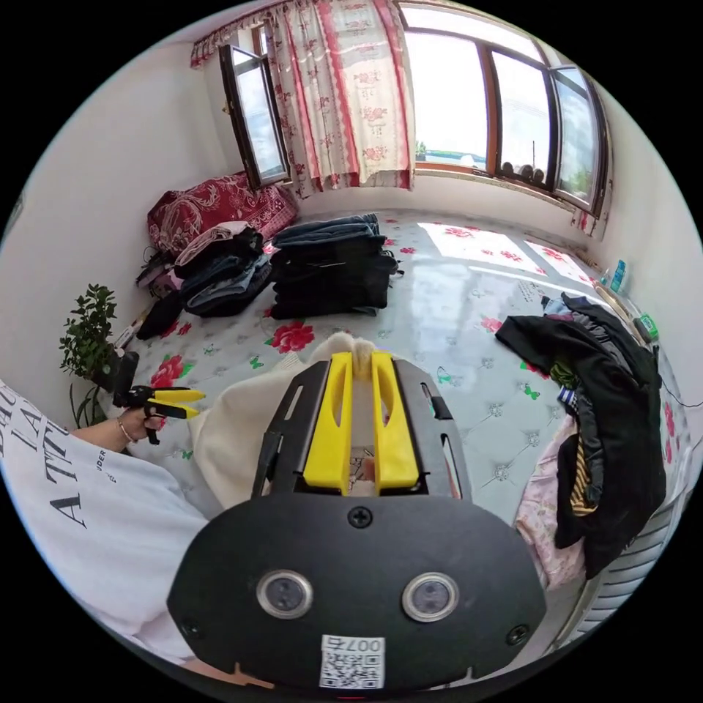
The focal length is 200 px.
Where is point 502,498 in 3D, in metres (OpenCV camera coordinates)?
(0.359, 0.329, 0.332)

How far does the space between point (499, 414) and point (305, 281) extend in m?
0.773

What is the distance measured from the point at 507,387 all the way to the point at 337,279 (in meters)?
0.663

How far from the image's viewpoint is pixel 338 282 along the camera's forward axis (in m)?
0.706

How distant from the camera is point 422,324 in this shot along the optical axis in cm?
71.9

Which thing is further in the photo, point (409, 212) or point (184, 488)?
point (409, 212)

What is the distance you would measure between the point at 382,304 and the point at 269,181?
176.8 cm

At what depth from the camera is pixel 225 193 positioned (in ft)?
3.761

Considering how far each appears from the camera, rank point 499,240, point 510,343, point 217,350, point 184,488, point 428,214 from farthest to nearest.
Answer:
point 428,214 → point 499,240 → point 217,350 → point 510,343 → point 184,488

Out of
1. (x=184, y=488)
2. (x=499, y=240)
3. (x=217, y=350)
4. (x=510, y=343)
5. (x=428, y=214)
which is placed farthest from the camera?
(x=428, y=214)

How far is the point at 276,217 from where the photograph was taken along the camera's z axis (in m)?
1.608

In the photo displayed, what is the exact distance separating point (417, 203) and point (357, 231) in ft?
4.936

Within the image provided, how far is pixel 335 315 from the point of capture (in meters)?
0.808

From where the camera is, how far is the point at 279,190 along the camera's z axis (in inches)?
62.96

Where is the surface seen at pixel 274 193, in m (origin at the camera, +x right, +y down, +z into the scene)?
(-0.727, -1.601, 1.559)

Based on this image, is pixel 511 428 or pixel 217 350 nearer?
pixel 511 428

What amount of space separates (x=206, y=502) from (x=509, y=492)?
765 mm

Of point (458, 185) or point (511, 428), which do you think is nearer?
point (511, 428)

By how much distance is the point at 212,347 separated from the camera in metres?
0.800

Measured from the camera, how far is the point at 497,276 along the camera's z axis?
896 millimetres

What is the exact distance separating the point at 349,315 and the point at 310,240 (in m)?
0.327

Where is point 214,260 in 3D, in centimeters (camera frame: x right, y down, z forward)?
(-59.4, -42.7, 73.1)

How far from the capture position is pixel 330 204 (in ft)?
5.617
